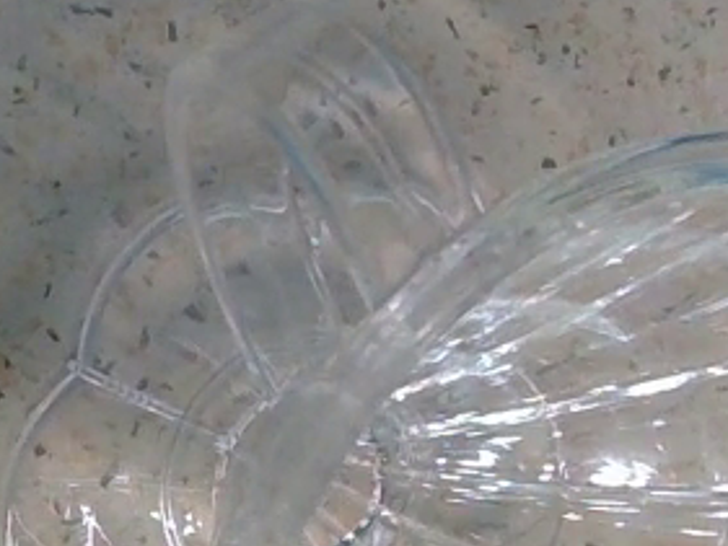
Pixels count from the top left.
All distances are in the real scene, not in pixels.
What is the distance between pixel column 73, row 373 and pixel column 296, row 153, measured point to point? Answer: Best guess: 0.050 meters.
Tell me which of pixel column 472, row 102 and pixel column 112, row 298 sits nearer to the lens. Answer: Pixel column 112, row 298 is in front.
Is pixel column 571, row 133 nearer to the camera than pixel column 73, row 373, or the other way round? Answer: Pixel column 73, row 373 is in front.
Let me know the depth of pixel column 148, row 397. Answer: About 0.157 meters from the camera.
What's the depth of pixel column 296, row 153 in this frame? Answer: Looks like 0.163 meters.
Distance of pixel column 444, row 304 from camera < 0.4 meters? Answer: Yes
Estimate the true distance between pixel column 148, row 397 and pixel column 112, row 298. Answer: About 0.017 meters apart.
